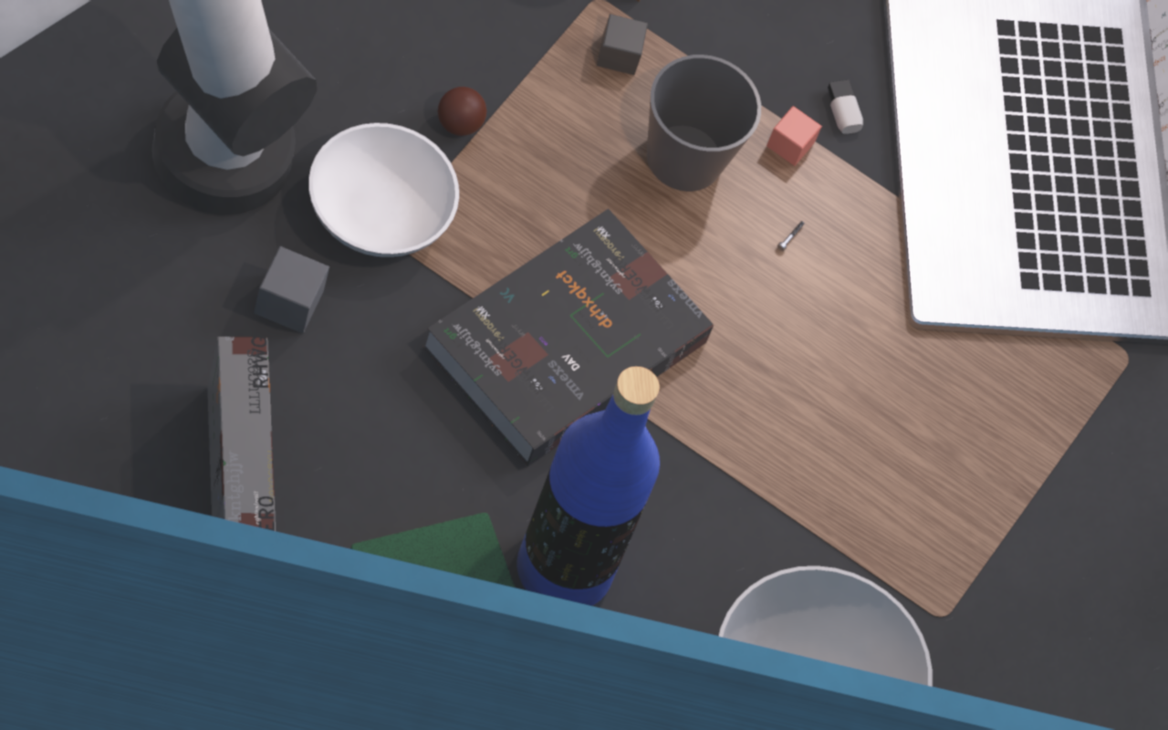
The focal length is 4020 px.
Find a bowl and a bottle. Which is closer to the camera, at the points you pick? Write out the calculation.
Bowl: at (383, 190), depth ≈ 323.6 cm
Bottle: at (593, 496), depth ≈ 292.8 cm
Depths: 292.8 < 323.6
Answer: bottle
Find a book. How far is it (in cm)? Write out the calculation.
Pixel: (566, 334)
Opposite edges: (471, 401), (663, 269)
Size in the image = sqrt((663 - 471)^2 + (401 - 269)^2) = 233 px
Real size ≈ 19.4 cm
Depth = focal length * real size / size in the image = 4020 * 19.4 / 233 = 334.7 cm
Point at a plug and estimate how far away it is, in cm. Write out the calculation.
Pixel: (845, 107)
Opposite edges: (835, 81), (853, 133)
Size in the image = sqrt((853 - 835)^2 + (133 - 81)^2) = 55 px
Real size ≈ 4.8 cm
Depth = focal length * real size / size in the image = 4020 * 4.8 / 55 = 350.8 cm
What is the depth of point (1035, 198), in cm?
333.4
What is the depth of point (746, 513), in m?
3.161
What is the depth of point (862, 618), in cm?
309.3
